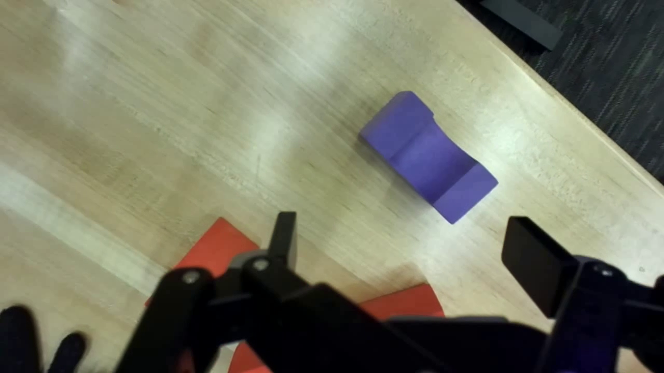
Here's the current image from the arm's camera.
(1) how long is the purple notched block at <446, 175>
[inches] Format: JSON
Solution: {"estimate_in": 3.1}
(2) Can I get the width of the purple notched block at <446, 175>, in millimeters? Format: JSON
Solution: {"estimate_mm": 36}
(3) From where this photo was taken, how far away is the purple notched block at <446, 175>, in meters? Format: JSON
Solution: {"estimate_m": 0.234}
